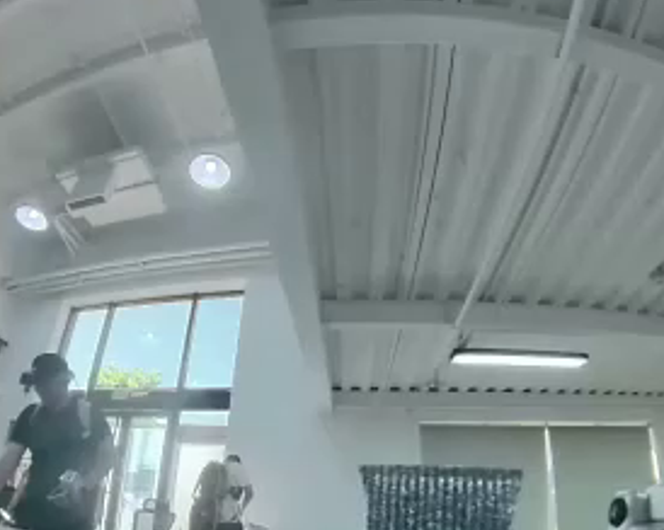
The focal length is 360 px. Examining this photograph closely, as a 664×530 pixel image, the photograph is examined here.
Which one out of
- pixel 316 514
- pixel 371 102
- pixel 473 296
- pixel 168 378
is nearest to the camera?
pixel 371 102

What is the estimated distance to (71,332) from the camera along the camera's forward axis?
4929mm

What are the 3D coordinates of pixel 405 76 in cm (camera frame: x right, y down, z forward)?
(31.8, -81.9, 162.4)

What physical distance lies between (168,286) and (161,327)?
0.62 meters

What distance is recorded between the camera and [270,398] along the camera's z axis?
389.8 cm

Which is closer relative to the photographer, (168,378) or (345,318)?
(345,318)

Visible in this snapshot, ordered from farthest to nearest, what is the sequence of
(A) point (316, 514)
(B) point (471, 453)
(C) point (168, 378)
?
(C) point (168, 378)
(B) point (471, 453)
(A) point (316, 514)

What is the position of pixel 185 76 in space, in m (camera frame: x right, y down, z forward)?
(-1.516, -2.188, 3.983)

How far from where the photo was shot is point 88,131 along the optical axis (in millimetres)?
4422

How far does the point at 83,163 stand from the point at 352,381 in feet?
15.04

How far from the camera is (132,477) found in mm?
3534

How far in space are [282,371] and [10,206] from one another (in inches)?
199.63

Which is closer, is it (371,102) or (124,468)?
(371,102)

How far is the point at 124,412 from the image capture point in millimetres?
4082

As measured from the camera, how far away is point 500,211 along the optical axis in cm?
214.0

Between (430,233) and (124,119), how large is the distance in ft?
13.32

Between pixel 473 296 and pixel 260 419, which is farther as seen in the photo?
pixel 260 419

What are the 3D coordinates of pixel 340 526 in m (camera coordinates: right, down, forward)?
(0.155, 2.541, 2.973)

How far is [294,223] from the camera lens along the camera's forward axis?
6.394 feet

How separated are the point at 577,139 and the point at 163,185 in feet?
15.49

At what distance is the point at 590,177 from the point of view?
1.83 m

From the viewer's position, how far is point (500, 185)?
2015 millimetres

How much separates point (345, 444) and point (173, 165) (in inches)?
164.46
